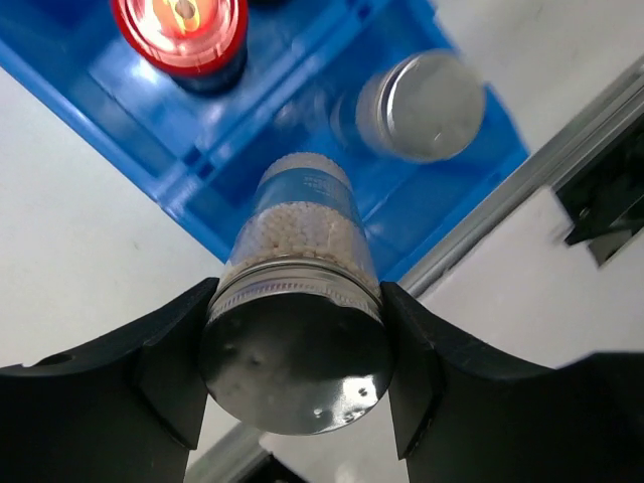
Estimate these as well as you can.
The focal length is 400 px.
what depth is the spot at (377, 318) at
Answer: 10.3 cm.
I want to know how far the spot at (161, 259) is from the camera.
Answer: 36.2 cm.
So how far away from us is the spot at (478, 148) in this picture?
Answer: 31.7 cm.
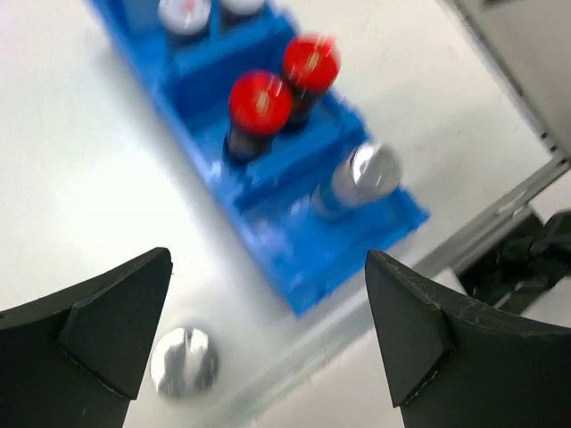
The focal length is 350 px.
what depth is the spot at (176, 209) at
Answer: 45.5 cm.
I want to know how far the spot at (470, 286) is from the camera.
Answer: 52.7 cm.
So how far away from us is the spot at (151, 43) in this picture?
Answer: 48.8 cm.
